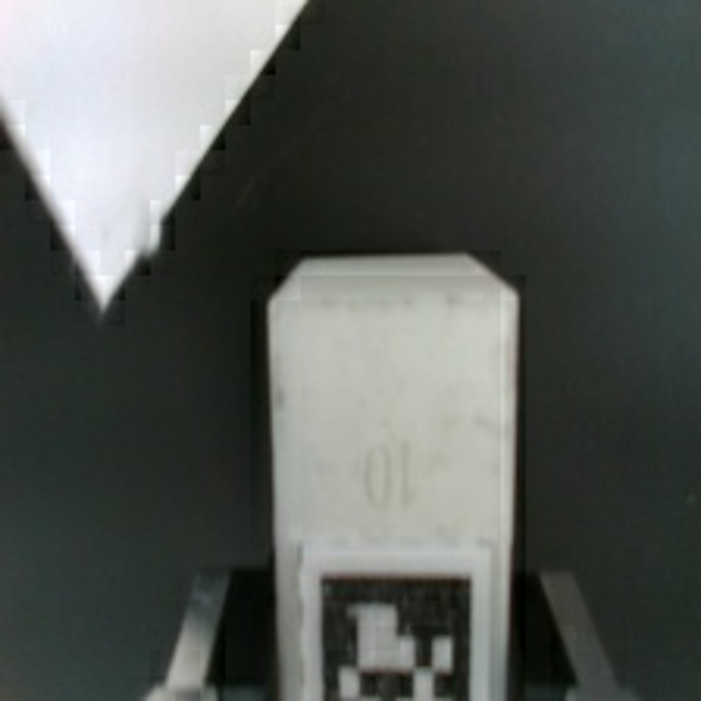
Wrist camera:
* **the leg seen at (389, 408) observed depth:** 6 centimeters.
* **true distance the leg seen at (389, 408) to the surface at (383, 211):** 4 centimeters.
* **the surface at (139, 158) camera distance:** 9 centimeters.
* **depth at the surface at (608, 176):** 9 centimeters.
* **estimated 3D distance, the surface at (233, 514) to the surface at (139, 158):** 4 centimeters.
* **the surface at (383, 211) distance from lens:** 9 centimeters.
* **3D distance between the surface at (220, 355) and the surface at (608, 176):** 7 centimeters.
